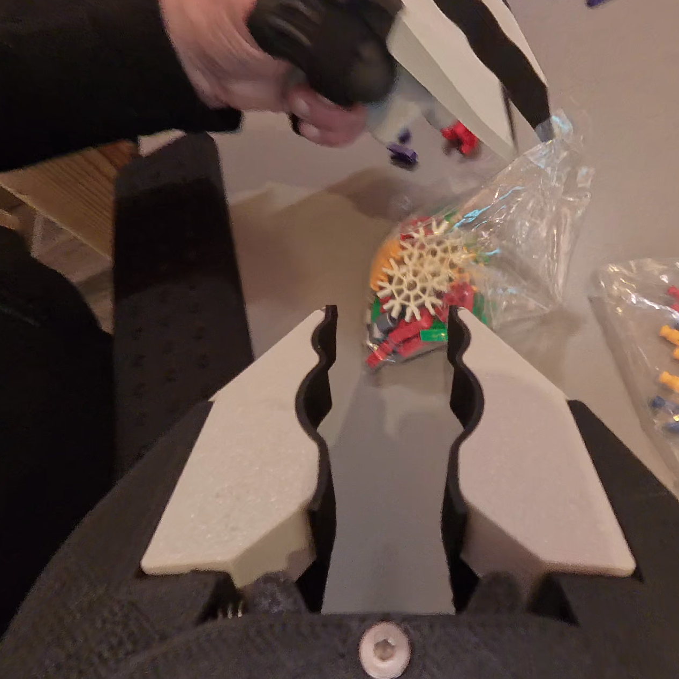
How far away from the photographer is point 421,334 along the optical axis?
0.233m

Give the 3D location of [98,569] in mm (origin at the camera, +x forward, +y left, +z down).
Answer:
(65, 33, 33)

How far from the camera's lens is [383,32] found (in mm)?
170

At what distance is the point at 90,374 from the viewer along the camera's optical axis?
0.290 m

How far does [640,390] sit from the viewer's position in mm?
192

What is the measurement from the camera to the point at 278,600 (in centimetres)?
5.7

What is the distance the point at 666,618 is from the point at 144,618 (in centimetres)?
6.8

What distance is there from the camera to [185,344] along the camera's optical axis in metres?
0.298

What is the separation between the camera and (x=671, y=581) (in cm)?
5.4

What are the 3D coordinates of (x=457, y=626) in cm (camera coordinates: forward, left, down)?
(4.9, -1.4, 3.4)

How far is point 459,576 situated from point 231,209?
0.316 meters

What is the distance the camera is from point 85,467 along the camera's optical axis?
0.261 meters

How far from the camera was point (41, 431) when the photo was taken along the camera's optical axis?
9.57 inches

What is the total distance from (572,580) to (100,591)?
0.213 feet

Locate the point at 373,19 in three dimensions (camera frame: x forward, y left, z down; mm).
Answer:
(171, -15, -124)

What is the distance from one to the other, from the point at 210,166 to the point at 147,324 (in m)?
0.151
